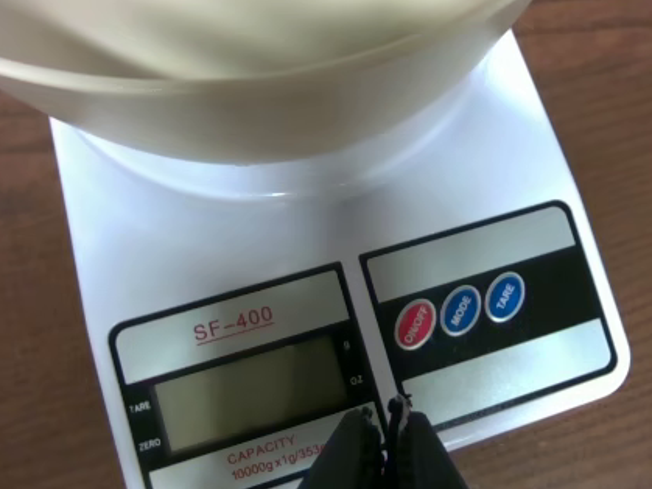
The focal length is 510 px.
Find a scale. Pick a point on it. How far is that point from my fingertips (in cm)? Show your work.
Where the fingertips would meet: pixel (384, 443), depth ~ 9.5 cm
Scale: pixel (364, 273), depth ~ 14.7 cm
Ahead = object depth - fingertip depth = 14.7 - 9.5 = 5.2 cm
Right of the fingertips ~ -0.6 cm
Down from the fingertips ~ -3.1 cm
Total distance = sqrt(ahead**2 + right**2 + down**2) = sqrt(5.2**2 + (-0.6)**2 + (-3.1)**2) = 6.1 cm
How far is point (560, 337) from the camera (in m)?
0.15
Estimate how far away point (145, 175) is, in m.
0.15
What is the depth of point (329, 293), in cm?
14.6
